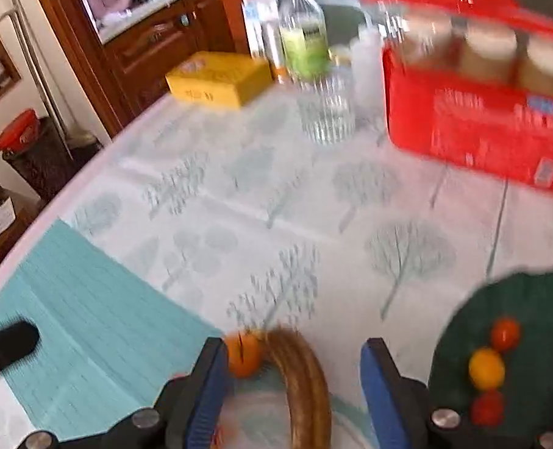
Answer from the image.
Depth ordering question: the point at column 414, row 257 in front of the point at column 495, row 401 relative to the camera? No.
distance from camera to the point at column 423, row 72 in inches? Depth: 13.8 inches.
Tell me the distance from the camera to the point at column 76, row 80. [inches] Estimated at 49.4 inches.
